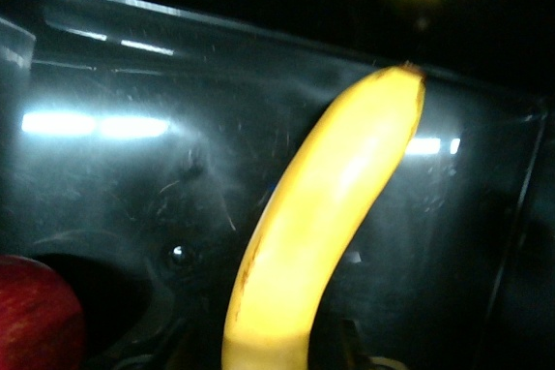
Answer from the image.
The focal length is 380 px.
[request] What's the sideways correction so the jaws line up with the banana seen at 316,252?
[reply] 2.0 cm to the right.
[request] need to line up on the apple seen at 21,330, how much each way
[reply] 8.1 cm to the left, 2.4 cm up.
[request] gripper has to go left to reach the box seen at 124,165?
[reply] Yes.
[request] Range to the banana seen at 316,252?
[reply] Roughly 13.3 cm.
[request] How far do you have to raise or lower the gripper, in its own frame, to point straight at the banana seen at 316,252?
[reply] 4.9 cm up.
